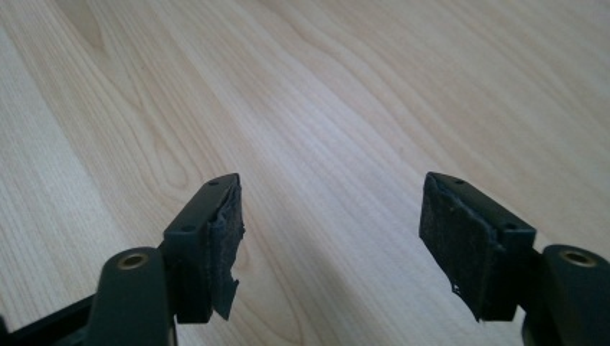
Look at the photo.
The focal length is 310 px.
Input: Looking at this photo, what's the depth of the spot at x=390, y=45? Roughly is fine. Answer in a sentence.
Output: The spot at x=390, y=45 sits about 21 centimetres away.
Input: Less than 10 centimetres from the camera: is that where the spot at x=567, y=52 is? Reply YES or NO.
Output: NO
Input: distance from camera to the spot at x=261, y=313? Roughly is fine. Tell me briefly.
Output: Maybe 14 centimetres.
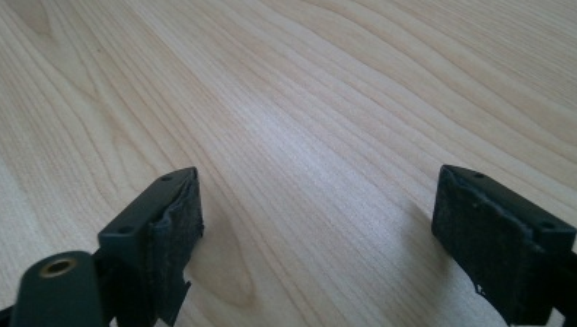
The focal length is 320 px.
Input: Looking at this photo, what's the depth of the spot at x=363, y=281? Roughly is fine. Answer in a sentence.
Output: The spot at x=363, y=281 sits about 10 centimetres away.
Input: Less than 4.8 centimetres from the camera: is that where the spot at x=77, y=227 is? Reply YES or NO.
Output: NO
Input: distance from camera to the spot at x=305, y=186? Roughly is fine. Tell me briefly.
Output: Maybe 11 centimetres.
